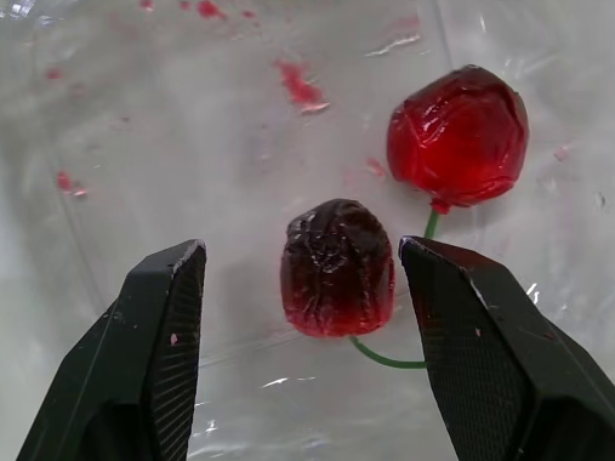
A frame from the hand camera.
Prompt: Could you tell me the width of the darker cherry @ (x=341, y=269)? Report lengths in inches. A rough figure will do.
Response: Around 1 inch across.

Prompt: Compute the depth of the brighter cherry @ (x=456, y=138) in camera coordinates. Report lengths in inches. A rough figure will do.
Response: About 4 inches.

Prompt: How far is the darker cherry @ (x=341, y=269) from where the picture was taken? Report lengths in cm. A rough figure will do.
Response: Maybe 10 centimeters.

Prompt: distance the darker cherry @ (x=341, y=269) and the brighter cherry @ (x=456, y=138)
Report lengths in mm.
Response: They're about 37 millimeters apart.

